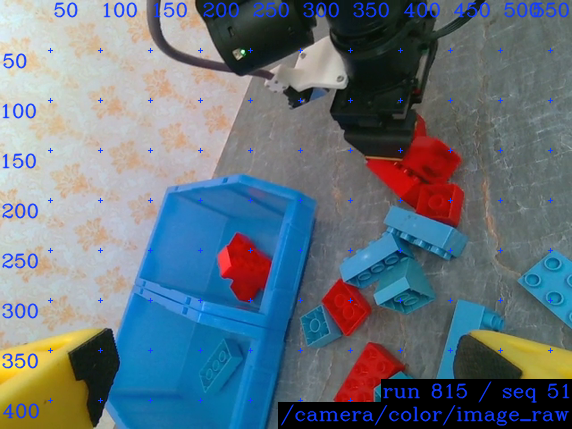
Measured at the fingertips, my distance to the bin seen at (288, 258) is 29.3 centimeters.
